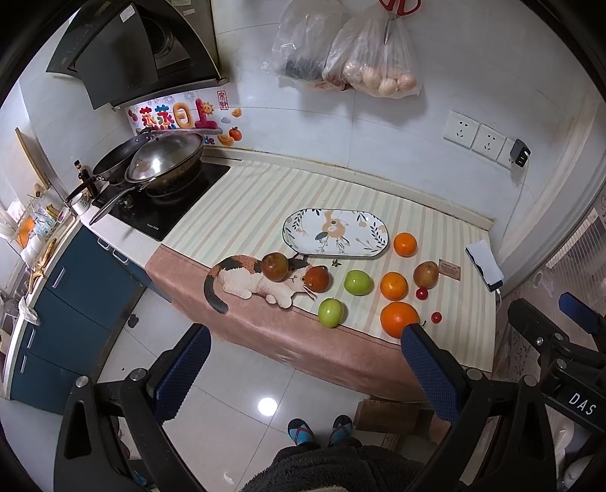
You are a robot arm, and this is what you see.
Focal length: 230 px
Operator: Would the gripper need to open less wide for the green apple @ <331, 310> than for the floral plate @ <312, 231>?
Robot: Yes
Operator: Would a negative result for the width of the green apple minus the width of the floral plate @ <312, 231> indicate a calculation mistake?
Robot: No
